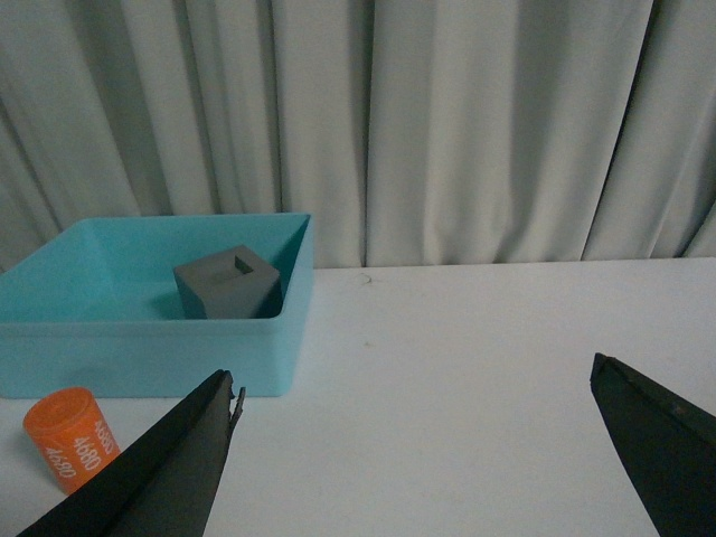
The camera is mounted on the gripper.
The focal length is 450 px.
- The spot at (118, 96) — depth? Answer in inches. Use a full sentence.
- The camera is separated from the spot at (118, 96) by 21.7 inches.
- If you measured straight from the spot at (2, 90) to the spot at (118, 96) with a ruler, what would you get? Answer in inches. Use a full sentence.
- In the real scene, the spot at (2, 90) and the spot at (118, 96) are separated by 4.9 inches, point to point.
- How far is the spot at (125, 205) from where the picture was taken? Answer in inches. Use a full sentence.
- From the lens, the spot at (125, 205) is about 24.1 inches away.
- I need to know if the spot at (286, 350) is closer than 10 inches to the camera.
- No.
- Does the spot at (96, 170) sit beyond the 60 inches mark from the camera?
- No.
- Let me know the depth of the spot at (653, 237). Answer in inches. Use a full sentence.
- From where the picture was taken, the spot at (653, 237) is about 25.8 inches away.
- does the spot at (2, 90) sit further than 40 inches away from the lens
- No.
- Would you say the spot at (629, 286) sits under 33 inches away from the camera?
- Yes.
